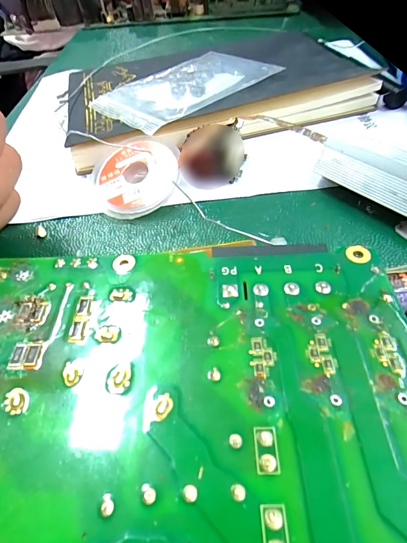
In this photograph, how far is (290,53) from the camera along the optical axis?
0.277 metres

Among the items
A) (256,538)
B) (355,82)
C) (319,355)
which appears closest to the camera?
(256,538)

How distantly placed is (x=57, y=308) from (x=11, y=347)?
16 mm

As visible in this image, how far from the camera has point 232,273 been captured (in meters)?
0.107

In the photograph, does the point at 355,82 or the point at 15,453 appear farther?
the point at 355,82

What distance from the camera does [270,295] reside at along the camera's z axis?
3.98 inches

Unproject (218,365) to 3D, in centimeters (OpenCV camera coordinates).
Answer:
(0.4, 2.5, 8.8)

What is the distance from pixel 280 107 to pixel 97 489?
22.2 centimetres

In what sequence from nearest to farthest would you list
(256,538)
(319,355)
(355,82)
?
(256,538) → (319,355) → (355,82)

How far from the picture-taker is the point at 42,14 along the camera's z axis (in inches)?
15.73

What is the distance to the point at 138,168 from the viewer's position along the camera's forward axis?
7.34 inches

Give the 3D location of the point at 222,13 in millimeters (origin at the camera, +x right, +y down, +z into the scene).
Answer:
(23, -319, 411)

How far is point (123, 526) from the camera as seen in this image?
0.220 ft

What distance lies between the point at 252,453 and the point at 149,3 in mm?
497

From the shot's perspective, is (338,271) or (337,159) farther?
(337,159)

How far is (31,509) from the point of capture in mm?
70

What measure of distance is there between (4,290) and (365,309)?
112 millimetres

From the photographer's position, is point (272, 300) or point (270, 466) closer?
point (270, 466)

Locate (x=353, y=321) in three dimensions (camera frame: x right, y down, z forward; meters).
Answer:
(0.042, 0.014, 0.093)

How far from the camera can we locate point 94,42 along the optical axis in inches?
15.47

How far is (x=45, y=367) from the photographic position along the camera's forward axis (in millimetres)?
90

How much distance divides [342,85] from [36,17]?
39.9 cm

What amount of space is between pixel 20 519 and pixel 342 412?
2.90 inches
